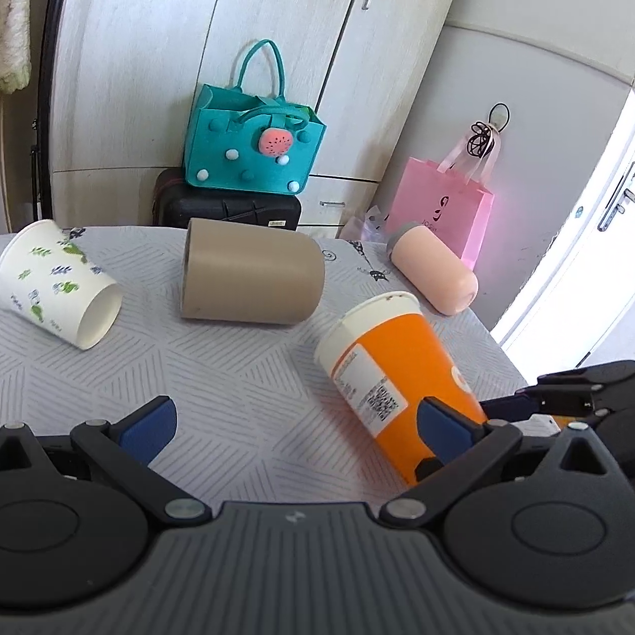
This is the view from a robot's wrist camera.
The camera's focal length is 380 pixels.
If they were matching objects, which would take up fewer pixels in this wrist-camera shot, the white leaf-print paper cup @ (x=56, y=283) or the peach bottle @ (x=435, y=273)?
the peach bottle
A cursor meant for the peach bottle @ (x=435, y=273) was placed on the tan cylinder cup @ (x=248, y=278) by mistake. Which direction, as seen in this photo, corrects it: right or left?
right
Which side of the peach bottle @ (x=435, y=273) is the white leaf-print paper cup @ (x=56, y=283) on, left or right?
left
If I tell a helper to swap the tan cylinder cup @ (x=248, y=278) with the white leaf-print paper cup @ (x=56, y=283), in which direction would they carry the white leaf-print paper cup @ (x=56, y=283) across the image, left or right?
right
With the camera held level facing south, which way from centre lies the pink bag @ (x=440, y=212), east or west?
west
